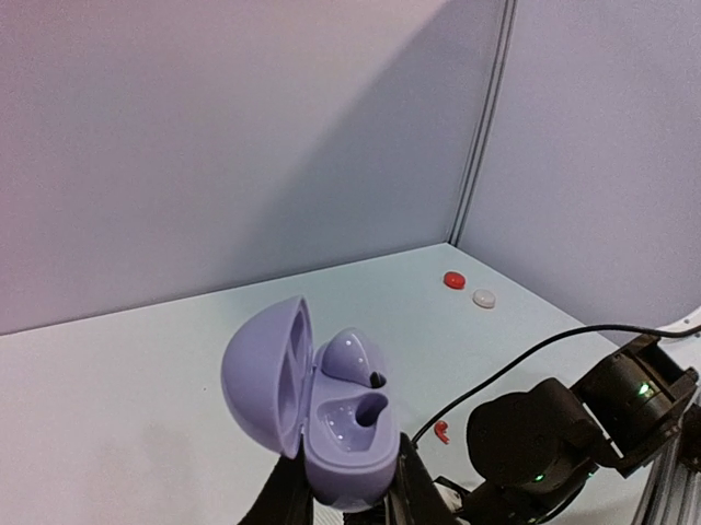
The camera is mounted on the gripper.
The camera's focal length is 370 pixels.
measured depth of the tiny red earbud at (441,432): 16.8 inches
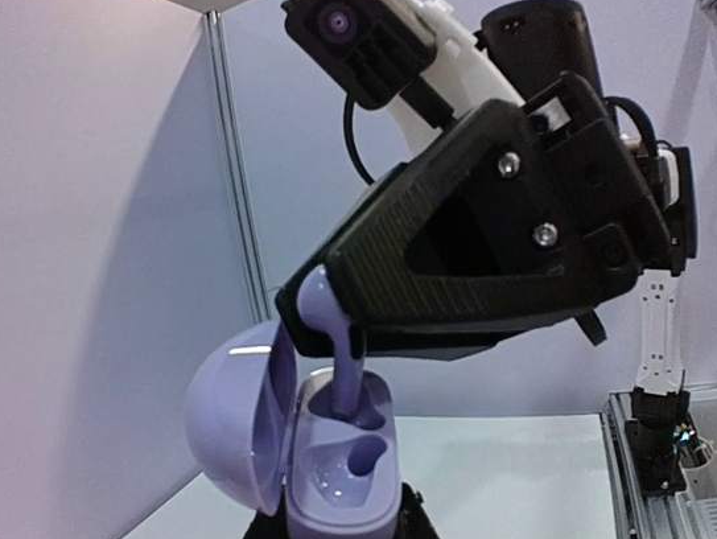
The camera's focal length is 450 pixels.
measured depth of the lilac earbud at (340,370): 3.4 inches
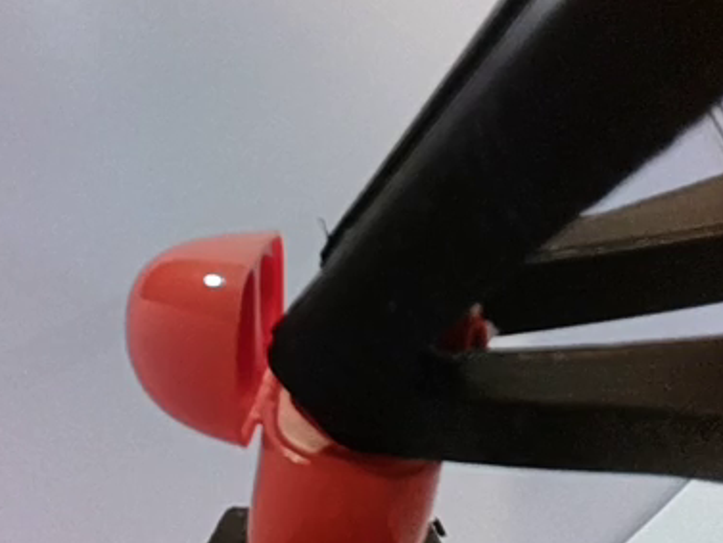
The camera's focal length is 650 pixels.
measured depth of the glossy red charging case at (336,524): 2.7 inches
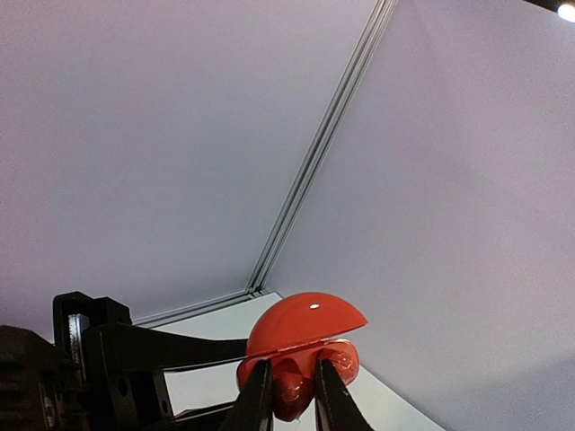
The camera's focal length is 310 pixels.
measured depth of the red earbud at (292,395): 3.2 inches
